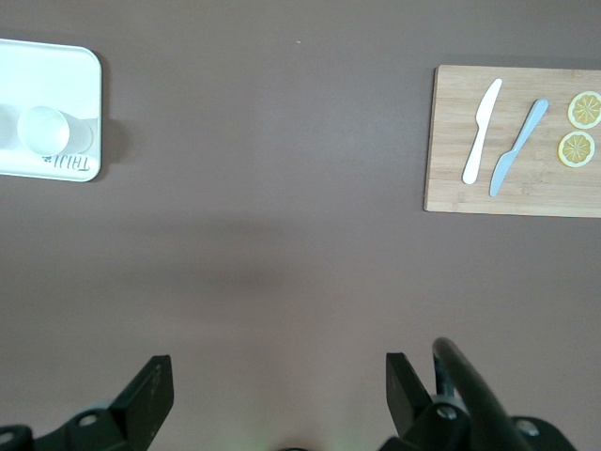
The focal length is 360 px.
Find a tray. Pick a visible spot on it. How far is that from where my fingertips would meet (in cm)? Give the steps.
Where the fingertips would meet: at (278, 359), depth ≈ 16.4 cm
Tray: at (54, 75), depth ≈ 60.5 cm
Ahead = object depth − fingertip depth = 60.5 − 16.4 = 44.1 cm
Right of the fingertips ≈ -40.5 cm
Down from the fingertips ≈ -31.4 cm
Total distance = √(ahead² + right² + down²) = √(44.1² + (-40.5)² + (-31.4)²) = 67.6 cm
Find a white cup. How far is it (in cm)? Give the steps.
Position in the image: (49, 132)
Edges: (54, 109), (54, 154)
Apparent span = 154 − 109 = 45 px
Physical span ≈ 7.2 cm
Distance = focal length × physical span / apparent span = 360 × 7.2 / 45 = 57.6 cm
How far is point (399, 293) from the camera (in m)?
0.655
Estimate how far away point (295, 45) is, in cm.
59.5
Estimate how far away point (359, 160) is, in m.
0.621
